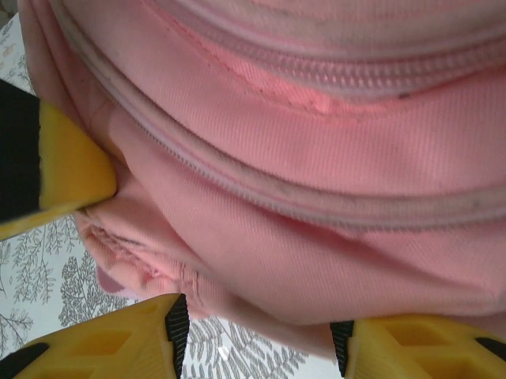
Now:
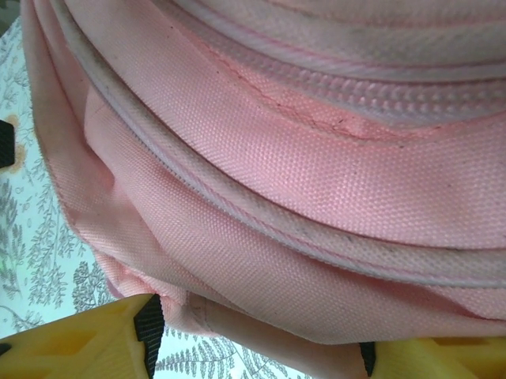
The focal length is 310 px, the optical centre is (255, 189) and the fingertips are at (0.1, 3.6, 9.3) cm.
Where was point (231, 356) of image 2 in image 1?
[219, 335]
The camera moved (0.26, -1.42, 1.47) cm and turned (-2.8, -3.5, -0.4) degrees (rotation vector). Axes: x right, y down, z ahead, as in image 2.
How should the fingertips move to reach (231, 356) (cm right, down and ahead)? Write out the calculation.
Match in image 1: (219, 335)
Lens distortion: small
Without the rotation = (219, 335) rotated by (2.8, 3.5, 0.4) degrees = (238, 316)
Shift in y = 316 − 356 = -40 px
Pixels from centre = 316 − 189 = 127 px
Depth = (focal length × move down − pixels from centre × move ahead) / shift = (310 × (-1.42) − 127 × 1.47) / (-40) = (-440.2 − 186.69) / (-40) = -626.89 / (-40) = 15.7 cm
Right of the camera = (x − centre x) × depth / focal length = (231 − 255) × 15.7 / 310 = -1.2 cm
Down from the camera = (y − centre y) × depth / focal length = (356 − 189) × 15.7 / 310 = 8.5 cm
Offset = (right, down, depth) − fingertips = (-1.2, 8.5, 15.7) − (0.1, 3.6, 9.3) = (-1.3, 4.9, 6.4) cm
Between the fingers? no
